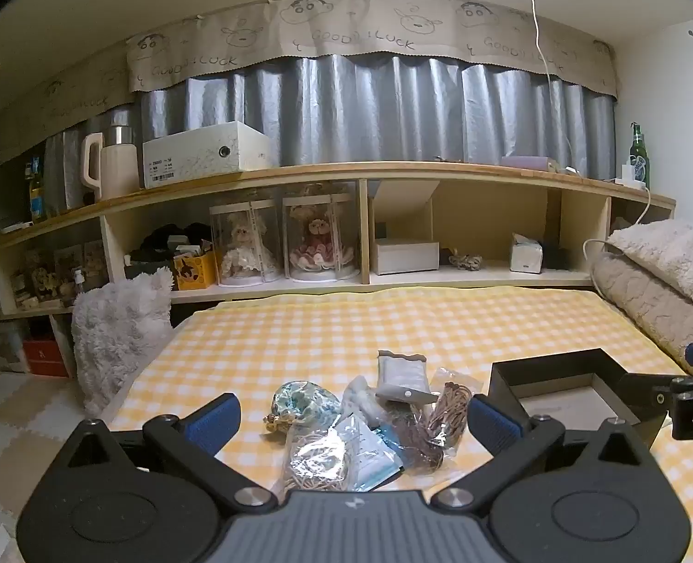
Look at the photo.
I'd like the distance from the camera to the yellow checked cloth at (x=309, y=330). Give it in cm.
64.1 centimetres
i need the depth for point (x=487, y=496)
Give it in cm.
5.6 centimetres
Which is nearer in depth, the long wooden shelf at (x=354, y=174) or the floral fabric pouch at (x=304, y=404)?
The floral fabric pouch
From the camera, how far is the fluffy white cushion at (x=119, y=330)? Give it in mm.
680 millimetres
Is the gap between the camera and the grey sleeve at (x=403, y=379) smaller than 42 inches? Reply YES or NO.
YES
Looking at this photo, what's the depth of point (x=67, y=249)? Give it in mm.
997 millimetres
